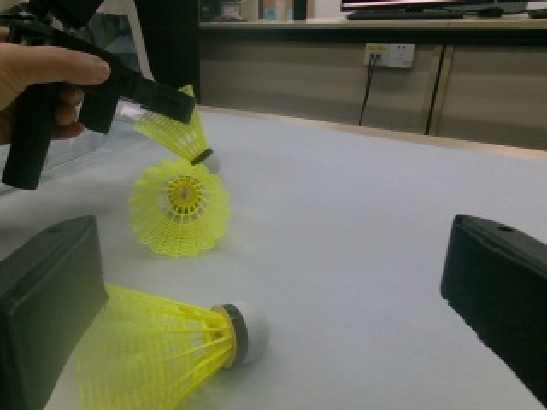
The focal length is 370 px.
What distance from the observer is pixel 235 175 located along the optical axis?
0.357 metres

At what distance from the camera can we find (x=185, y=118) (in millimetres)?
296

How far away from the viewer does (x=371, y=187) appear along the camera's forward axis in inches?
13.17

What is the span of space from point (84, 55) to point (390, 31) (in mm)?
1521

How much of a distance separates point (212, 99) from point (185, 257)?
194.4 cm

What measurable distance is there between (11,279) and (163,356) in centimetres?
7.6

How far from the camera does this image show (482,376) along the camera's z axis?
0.168 meters

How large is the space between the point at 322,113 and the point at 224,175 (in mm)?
1502

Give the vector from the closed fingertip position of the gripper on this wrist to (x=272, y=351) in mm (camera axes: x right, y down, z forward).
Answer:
(1, 63, 64)

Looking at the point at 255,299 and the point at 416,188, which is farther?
the point at 416,188

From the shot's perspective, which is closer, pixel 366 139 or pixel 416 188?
pixel 416 188

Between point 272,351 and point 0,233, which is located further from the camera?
point 0,233

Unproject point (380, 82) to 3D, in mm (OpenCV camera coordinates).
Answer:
(443, -513, 1601)

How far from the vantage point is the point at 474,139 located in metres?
1.523

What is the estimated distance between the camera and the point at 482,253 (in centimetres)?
7.8

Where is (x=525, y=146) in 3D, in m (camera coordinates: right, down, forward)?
(0.922, -0.217, 1.450)

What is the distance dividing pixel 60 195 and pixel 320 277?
0.242 m

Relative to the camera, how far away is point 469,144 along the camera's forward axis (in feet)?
1.580

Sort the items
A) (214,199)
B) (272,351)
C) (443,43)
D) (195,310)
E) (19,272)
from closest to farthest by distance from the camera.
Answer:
(19,272) → (195,310) → (272,351) → (214,199) → (443,43)

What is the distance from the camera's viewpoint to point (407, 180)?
0.346 metres

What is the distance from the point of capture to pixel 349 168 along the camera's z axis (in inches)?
14.57

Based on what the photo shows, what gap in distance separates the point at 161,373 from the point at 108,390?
1.7cm

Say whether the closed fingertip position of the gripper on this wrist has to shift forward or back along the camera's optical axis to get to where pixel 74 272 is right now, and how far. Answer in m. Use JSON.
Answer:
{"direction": "back", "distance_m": 0.039}

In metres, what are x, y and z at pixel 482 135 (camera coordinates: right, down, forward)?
(0.800, -0.267, 1.503)

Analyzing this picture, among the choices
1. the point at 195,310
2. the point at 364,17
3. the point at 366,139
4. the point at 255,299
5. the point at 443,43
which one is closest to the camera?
the point at 195,310

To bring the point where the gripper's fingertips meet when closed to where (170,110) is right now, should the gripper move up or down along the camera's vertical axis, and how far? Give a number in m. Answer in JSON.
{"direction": "up", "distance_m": 0.082}

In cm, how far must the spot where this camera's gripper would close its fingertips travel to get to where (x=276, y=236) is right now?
15.2
